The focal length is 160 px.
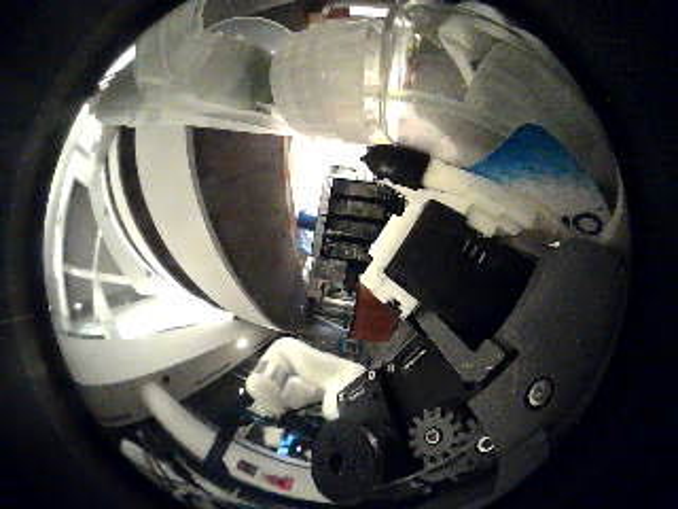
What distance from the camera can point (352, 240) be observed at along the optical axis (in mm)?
3453

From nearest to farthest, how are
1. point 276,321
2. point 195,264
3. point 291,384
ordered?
point 291,384 → point 195,264 → point 276,321

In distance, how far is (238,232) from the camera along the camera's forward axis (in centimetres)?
166.0

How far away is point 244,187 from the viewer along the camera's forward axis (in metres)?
1.560

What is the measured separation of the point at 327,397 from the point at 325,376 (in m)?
0.048

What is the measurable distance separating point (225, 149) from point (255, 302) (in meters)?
2.061

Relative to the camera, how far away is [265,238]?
2244mm

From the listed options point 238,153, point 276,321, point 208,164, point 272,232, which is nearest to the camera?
point 208,164

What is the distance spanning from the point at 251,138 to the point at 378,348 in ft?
13.477

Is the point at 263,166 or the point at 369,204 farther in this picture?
the point at 369,204

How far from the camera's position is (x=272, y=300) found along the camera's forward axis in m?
2.750

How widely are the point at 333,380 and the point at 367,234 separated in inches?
132.44

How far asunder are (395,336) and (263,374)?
267.0 cm

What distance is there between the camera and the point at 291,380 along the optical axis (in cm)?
30.7

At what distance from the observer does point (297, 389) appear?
0.294m

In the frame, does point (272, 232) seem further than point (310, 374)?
Yes

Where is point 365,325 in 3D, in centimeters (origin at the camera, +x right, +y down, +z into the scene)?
(45.4, 123.3, 250.9)

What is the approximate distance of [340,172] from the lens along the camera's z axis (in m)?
3.486

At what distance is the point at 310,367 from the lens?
0.308m

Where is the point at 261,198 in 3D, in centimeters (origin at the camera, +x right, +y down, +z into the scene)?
(-98.7, -68.2, 191.6)

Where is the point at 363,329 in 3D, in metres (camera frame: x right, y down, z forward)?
(0.430, 1.336, 2.556)

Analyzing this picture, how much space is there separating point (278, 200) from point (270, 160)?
0.645m

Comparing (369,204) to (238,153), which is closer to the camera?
(238,153)
